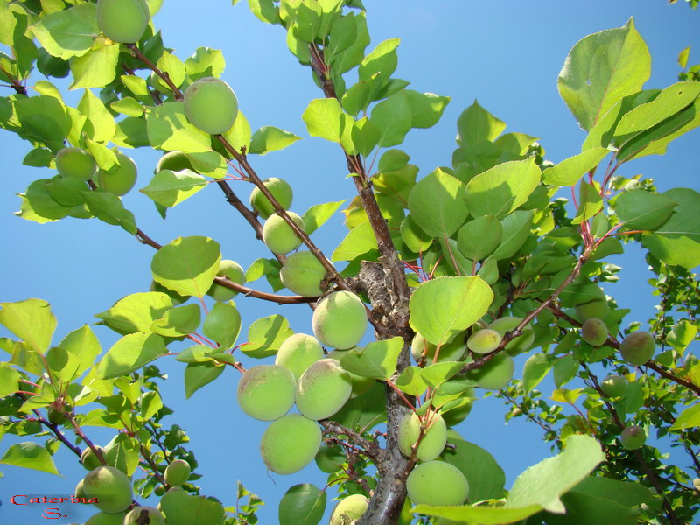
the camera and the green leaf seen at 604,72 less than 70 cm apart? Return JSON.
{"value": true}
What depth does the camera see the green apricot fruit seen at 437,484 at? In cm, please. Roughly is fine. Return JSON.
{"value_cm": 33}
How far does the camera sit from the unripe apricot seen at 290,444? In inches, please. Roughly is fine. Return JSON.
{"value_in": 14}
